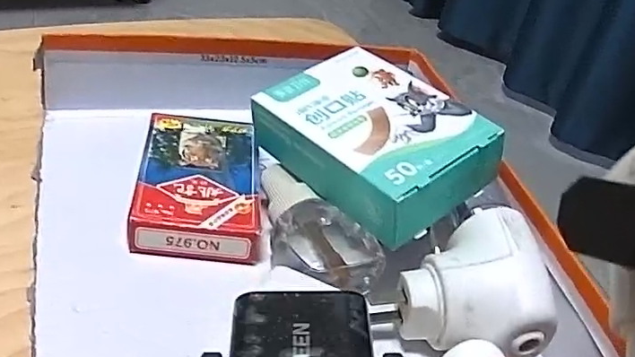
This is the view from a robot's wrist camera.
(1) If the arm swaps the places of the red card deck and the white plug-in adapter, which way does the white plug-in adapter travel in the image, left or right?
Solution: left
(2) Which direction, left or right, would you tug the white plug-in adapter to get it nearer the middle of the image?
Solution: left
(3) Would the centre of the photo get closer to the red card deck if the red card deck were nudged slightly rightward?
Solution: yes
